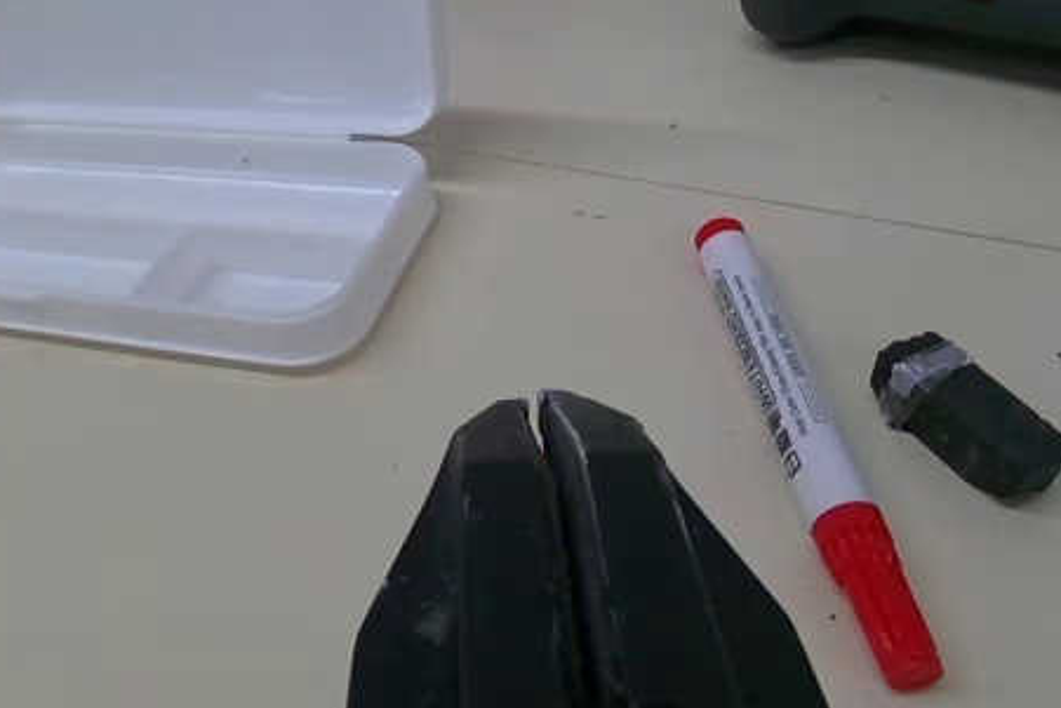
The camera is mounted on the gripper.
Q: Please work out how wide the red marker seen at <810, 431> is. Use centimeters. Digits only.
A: 1.3
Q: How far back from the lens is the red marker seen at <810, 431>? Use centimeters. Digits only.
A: 19.2
